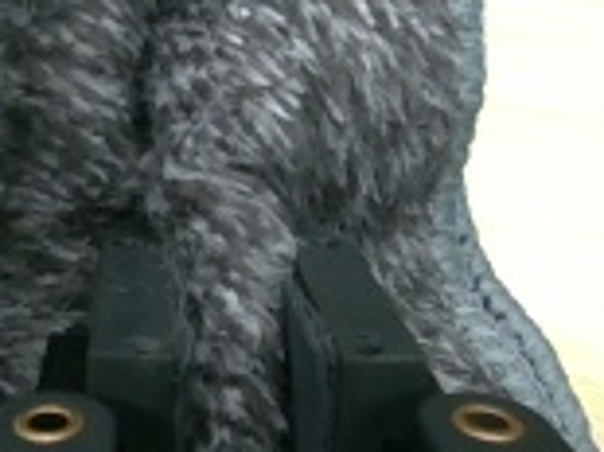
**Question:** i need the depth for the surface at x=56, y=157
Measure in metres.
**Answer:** 0.093 metres.

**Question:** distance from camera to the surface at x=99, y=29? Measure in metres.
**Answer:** 0.095 metres.

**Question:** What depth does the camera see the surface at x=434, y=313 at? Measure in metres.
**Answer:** 0.114 metres.

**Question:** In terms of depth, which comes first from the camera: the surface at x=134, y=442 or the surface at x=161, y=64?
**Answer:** The surface at x=134, y=442.

